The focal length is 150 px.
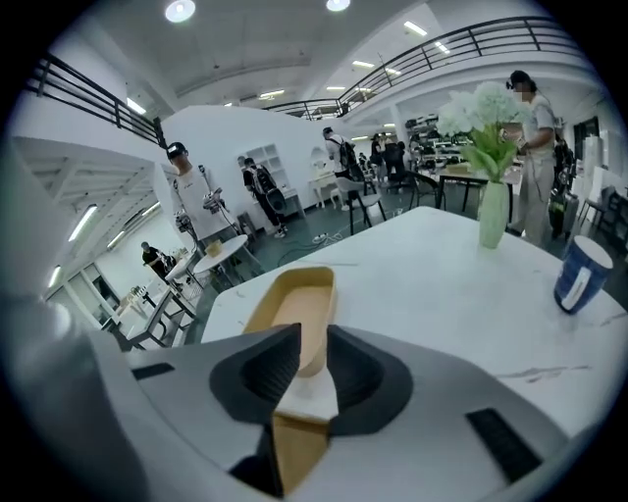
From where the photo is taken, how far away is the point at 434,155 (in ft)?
9.206

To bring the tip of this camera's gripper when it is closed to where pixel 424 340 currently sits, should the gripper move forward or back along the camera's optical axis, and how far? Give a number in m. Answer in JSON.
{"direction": "forward", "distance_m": 0.028}

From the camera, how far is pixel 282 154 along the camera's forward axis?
302.6 centimetres

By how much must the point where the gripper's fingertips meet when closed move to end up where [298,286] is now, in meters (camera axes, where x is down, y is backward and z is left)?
(0.014, -0.174, 0.027)

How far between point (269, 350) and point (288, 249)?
2.220m

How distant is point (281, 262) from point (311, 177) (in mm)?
2560

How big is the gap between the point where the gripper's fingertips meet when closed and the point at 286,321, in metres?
0.142

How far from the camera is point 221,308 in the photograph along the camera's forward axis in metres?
0.301

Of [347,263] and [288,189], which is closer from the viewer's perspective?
[347,263]

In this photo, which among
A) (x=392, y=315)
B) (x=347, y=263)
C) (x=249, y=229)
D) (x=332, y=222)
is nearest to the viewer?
(x=392, y=315)

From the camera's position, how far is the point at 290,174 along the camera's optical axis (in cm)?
324.4

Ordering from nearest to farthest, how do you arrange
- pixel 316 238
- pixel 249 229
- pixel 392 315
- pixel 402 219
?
pixel 392 315 < pixel 402 219 < pixel 316 238 < pixel 249 229

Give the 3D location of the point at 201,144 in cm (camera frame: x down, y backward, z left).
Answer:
(-229.2, -224.6, 244.3)

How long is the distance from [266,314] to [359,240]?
0.895 ft

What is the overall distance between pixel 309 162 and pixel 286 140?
78.0 centimetres

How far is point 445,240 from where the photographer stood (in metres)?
0.256

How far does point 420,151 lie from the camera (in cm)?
306.5

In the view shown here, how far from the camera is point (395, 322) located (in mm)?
169

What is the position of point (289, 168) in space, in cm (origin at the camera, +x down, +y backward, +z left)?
(-199.7, -319.7, 63.1)

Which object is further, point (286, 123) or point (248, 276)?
point (286, 123)

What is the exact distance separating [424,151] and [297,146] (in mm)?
3348

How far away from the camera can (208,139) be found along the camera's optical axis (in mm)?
2274

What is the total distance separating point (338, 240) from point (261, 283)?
1.726 meters

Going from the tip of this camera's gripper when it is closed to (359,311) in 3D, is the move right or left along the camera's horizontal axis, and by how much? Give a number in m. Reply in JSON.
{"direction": "right", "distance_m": 0.070}

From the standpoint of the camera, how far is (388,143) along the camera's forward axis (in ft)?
8.594

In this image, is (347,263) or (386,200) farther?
(386,200)

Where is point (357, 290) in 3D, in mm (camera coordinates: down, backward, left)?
(65, -238, -69)
